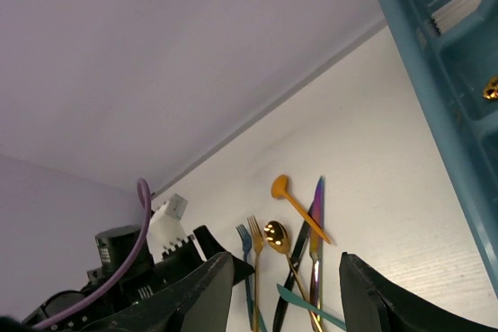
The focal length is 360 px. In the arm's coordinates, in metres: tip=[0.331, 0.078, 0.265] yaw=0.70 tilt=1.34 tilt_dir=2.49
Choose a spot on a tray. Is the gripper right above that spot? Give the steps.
Tray: pixel (458, 163)
Spot straight below the gripper: (490, 312)
Error right in the picture ≈ 0.026 m, ignoring height (the point only appears left of the landing spot because of the viewpoint)
Error up in the picture ≈ 0.107 m
Picture right, in the arm's axes = (cos(yaw), sin(yaw)) = (cos(0.70), sin(0.70)) = (0.765, 0.644)
Picture up, in the arm's axes = (-sin(yaw), cos(yaw)) = (-0.644, 0.765)
Move = error right * picture right + error up * picture up = 0.026 * (0.765, 0.644) + 0.107 * (-0.644, 0.765) = (-0.049, 0.099) m
Target = tip + move = (0.331, 0.078) + (-0.049, 0.099) = (0.282, 0.177) m
Length of the move = sqrt((-0.049)^2 + 0.099^2) = 0.110 m
Lined up (within 0.02 m)? 0.110 >= 0.02, so no
